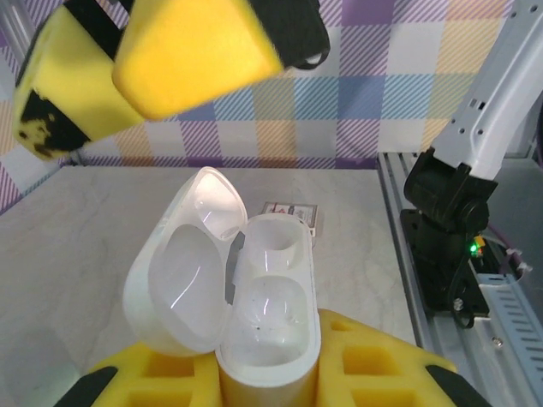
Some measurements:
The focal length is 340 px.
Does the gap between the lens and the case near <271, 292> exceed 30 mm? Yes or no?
Yes.
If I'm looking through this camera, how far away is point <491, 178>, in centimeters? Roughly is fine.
Around 36 cm.
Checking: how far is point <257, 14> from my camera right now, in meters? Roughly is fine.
Around 0.08 m.
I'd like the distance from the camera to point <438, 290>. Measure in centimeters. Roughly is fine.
Around 41 cm.
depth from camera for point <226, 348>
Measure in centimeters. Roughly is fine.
Around 6 cm.
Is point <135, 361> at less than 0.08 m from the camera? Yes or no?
Yes.
